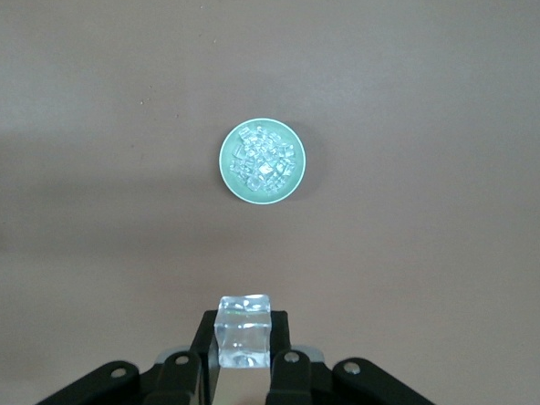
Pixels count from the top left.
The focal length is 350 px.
<question>At what distance from the camera does pixel (383, 132) appear, in cm? Digits only.</question>
<answer>58.9</answer>
<question>Pixel (387, 36) — depth, in cm? Digits only.</question>
<answer>55.6</answer>
<question>Figure out whether pixel (530, 232) or pixel (297, 376) is nearer the camera.</question>
<answer>pixel (297, 376)</answer>
<question>Where along the depth axis is pixel (89, 198), counting from the camera, in cm? Digits only.</question>
<answer>61.5</answer>
<question>What distance is pixel (213, 100) from the camera at, in cm? Digits only.</question>
<answer>57.9</answer>
<question>What's the camera's distance to pixel (383, 316), in cm? Digits only.</question>
<answer>66.2</answer>
<question>Let me check the distance from pixel (530, 232) to pixel (387, 36). Answer in cm. Digits only.</question>
<answer>42.7</answer>
